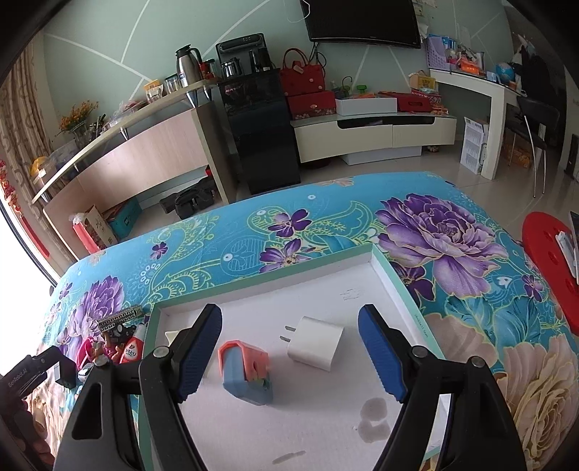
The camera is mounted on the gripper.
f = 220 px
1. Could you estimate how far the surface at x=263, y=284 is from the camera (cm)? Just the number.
25.8
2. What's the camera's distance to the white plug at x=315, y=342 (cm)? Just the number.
18.1
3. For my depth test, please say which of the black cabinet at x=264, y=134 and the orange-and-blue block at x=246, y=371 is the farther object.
black cabinet
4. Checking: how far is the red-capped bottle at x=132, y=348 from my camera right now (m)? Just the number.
0.216
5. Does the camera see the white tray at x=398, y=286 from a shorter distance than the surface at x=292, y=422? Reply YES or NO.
NO
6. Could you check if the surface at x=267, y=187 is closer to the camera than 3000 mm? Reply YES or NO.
YES
